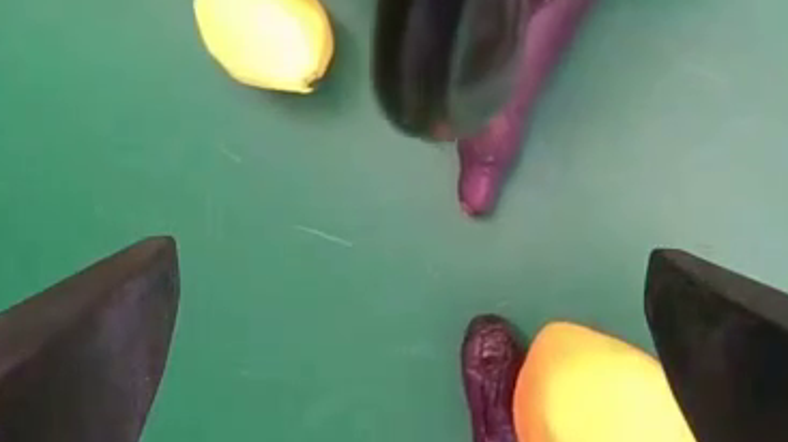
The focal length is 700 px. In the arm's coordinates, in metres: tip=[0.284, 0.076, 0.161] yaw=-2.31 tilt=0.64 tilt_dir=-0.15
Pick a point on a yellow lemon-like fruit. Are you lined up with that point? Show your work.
Yellow lemon-like fruit: at (258, 9)
Spot straight below the gripper: (552, 265)
Gap right in the image ≈ -0.103 m
Gap up in the image ≈ 0.098 m
Image right, in the arm's axes = (cos(yaw), sin(yaw)) = (cos(-2.31), sin(-2.31)) = (-0.674, -0.739)
Image up, in the arm's axes = (-sin(yaw), cos(yaw)) = (0.739, -0.674)
Move = gap right × image right + gap up × image up = -0.103 × (-0.674, -0.739) + 0.098 × (0.739, -0.674) = (0.142, 0.010) m
New position = tip + move = (0.284, 0.076) + (0.142, 0.010) = (0.426, 0.086) m
Distance to move = √(0.142² + 0.010²) = 0.142 m
Lined up (within 0.02 m)? 0.142 ≥ 0.02, so no
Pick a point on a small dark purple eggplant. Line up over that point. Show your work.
Small dark purple eggplant: at (492, 350)
Spot straight below the gripper: (552, 265)
Gap right in the image ≈ -0.020 m
Gap up in the image ≈ -0.030 m
Image right, in the arm's axes = (cos(yaw), sin(yaw)) = (cos(-2.31), sin(-2.31)) = (-0.674, -0.739)
Image up, in the arm's axes = (-sin(yaw), cos(yaw)) = (0.739, -0.674)
Move = gap right × image right + gap up × image up = -0.020 × (-0.674, -0.739) + (-0.030) × (0.739, -0.674) = (-0.009, 0.035) m
New position = tip + move = (0.284, 0.076) + (-0.009, 0.035) = (0.275, 0.111) m
Distance to move = √((-0.009)² + 0.035²) = 0.036 m
Lined up already (within 0.02 m)? 0.036 ≥ 0.02, so no
